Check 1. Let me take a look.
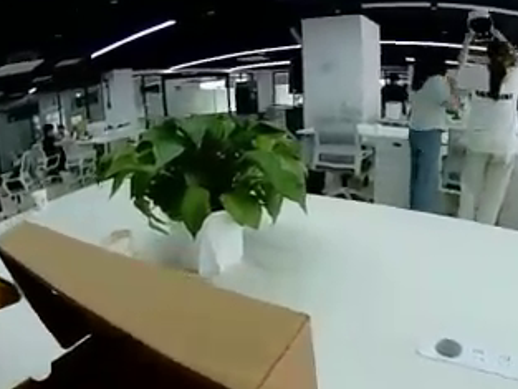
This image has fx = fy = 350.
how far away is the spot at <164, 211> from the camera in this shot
62 cm
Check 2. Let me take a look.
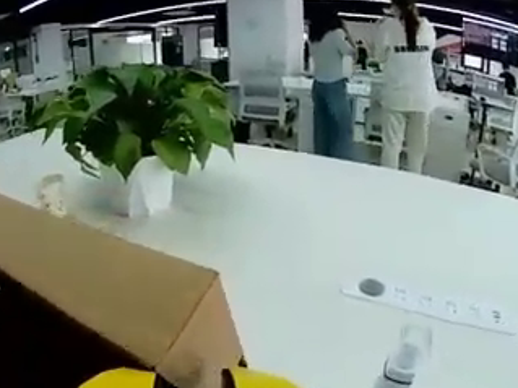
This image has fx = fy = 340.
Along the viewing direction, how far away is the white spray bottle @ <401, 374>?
23 cm
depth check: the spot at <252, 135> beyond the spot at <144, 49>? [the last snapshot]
nope
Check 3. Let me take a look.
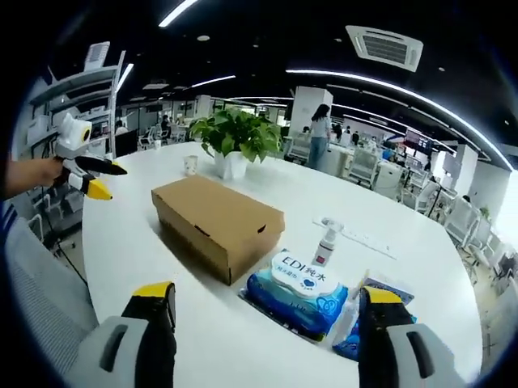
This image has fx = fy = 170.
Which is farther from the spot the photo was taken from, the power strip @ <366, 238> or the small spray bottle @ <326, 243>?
the power strip
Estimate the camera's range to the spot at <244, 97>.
550 cm
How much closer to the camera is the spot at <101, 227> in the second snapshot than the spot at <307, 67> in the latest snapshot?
243 cm
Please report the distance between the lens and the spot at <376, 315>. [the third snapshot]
6 cm
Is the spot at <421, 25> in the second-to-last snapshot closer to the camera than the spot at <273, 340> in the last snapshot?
nope
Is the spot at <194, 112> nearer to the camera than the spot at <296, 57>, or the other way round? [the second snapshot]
the spot at <194, 112>
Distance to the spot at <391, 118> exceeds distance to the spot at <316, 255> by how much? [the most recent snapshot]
404 cm
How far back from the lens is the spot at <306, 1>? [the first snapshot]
480 cm
